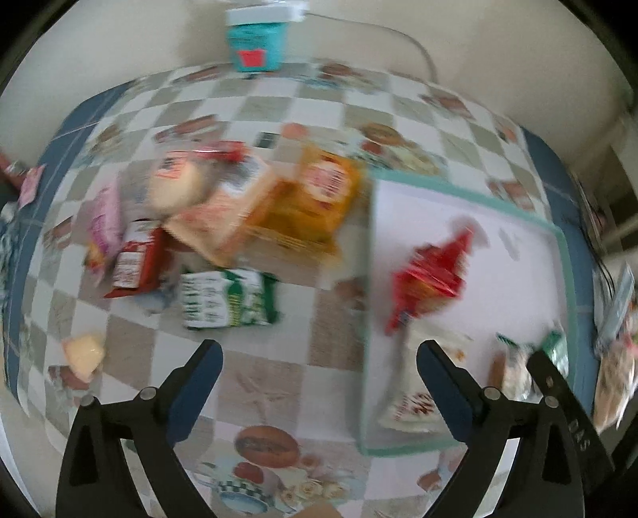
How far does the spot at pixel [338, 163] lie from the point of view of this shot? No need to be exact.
Roughly 18 cm
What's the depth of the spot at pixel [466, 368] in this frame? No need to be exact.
Roughly 18 cm
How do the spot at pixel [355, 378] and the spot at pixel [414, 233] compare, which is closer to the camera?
The spot at pixel [355, 378]
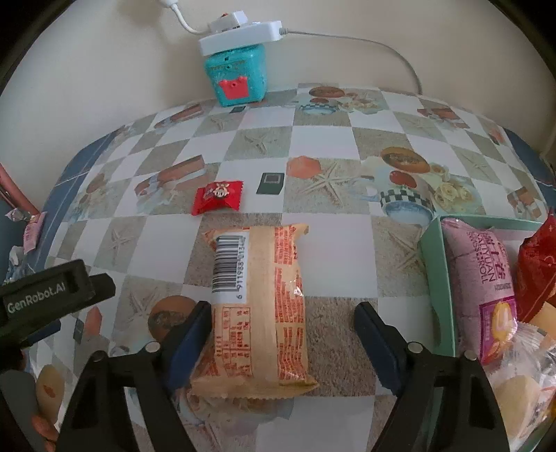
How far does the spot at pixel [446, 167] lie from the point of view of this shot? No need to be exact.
Roughly 16 cm
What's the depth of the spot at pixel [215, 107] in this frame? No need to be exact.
Roughly 27 cm
